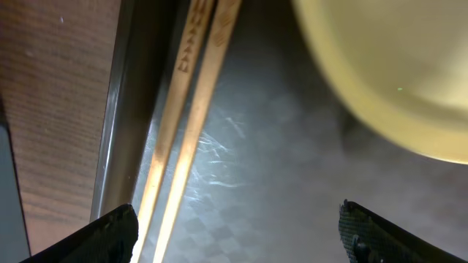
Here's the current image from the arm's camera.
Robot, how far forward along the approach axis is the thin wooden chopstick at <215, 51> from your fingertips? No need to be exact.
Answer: Close to 3 cm.
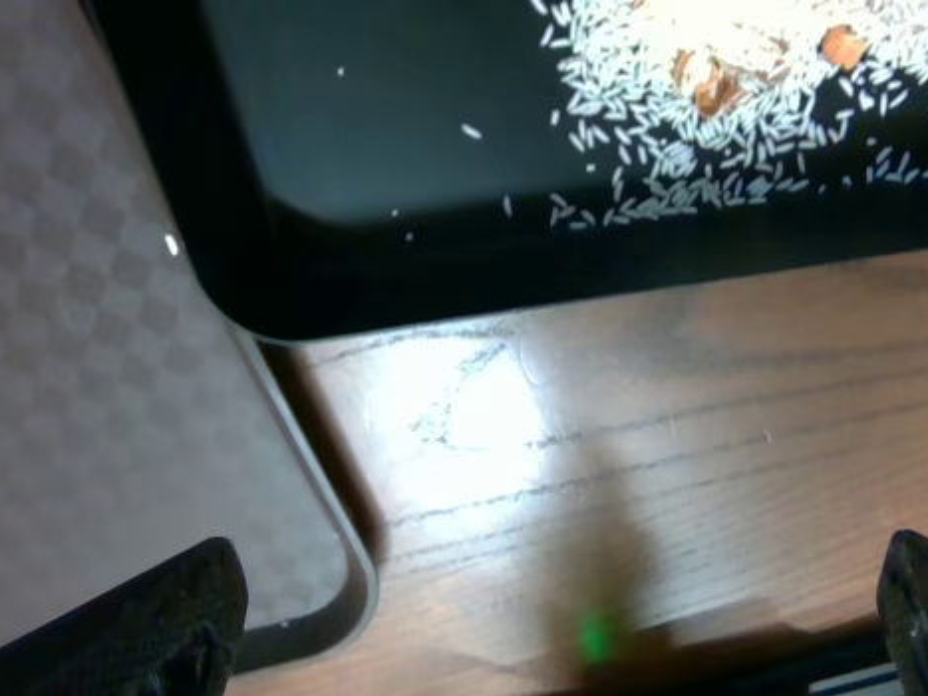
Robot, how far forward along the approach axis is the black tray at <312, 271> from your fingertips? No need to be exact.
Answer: Close to 14 cm.
